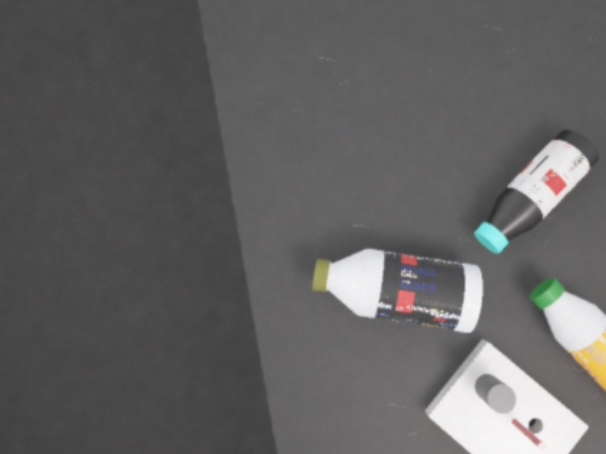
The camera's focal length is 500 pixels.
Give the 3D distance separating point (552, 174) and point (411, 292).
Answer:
0.18 metres.
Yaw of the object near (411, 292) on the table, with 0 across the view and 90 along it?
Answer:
9°.
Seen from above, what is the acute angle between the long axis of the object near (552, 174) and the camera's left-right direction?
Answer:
45°.
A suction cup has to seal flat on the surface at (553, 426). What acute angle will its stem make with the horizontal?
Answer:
90°.
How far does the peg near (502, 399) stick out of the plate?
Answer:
0.04 metres.
